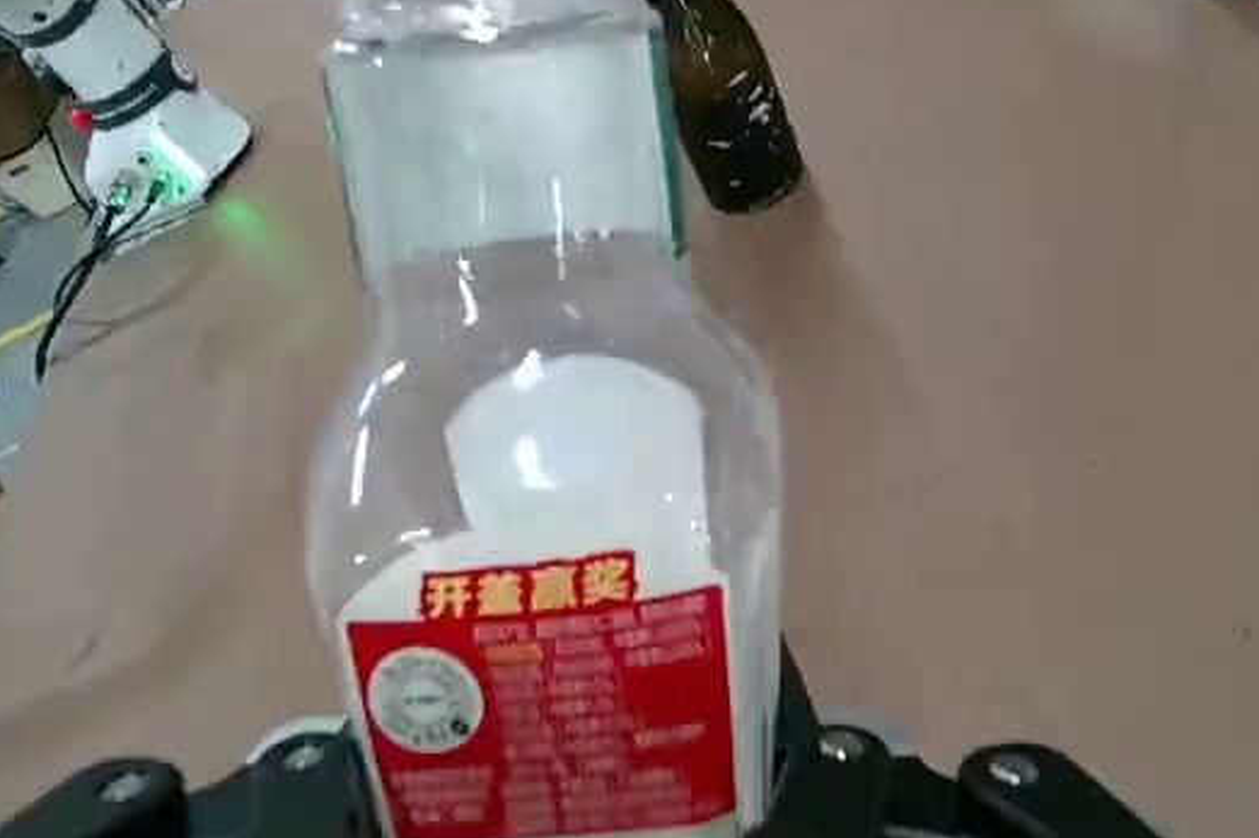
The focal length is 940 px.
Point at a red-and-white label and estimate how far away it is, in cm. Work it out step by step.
Location: (552, 703)
Opposite edges: (366, 715), (727, 683)
Size in pixels = sqrt((727 - 366)^2 + (715 - 683)^2) = 362 px
True size ≈ 4.0 cm
Distance = focal length * true size / size in pixels = 940 * 4.0 / 362 = 10.4 cm
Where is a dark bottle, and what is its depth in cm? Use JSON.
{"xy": [735, 131], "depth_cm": 70.2}
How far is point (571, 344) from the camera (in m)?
0.105
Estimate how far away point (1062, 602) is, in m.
0.490
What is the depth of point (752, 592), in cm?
10.6
